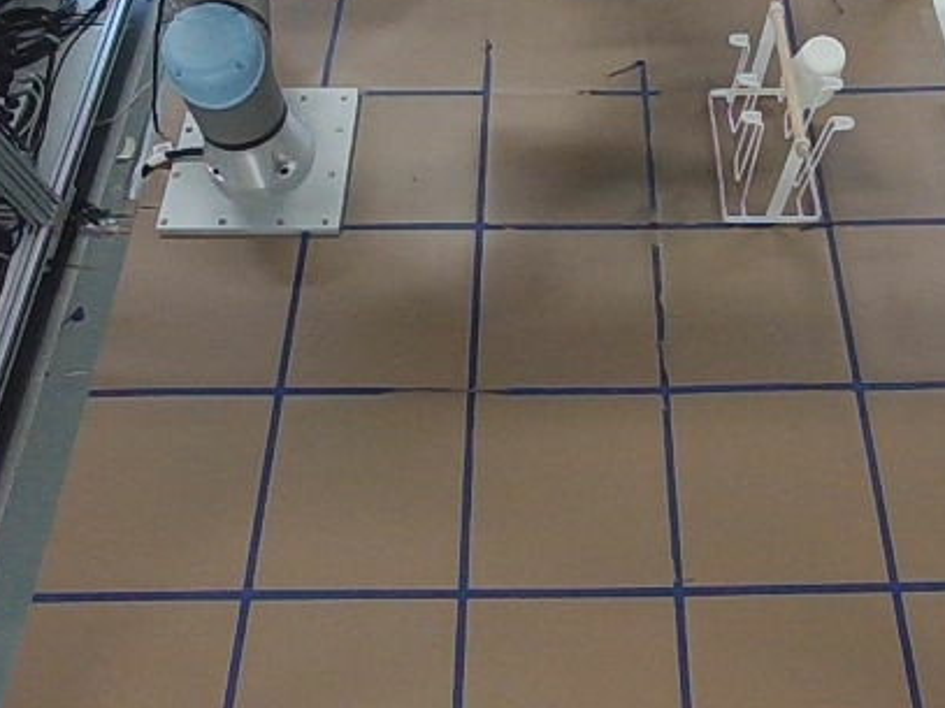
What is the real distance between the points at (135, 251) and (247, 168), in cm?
18.8
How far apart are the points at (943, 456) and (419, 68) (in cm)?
91.1
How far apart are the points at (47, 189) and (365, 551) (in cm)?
145.9
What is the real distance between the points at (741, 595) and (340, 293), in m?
0.617
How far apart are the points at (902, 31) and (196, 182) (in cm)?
108.9
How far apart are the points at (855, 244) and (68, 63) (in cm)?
202.8
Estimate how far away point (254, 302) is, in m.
1.124
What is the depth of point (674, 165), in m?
1.226
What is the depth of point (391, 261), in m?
1.153
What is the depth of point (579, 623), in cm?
93.0
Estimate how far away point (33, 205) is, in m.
1.944
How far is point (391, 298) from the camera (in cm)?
112.5
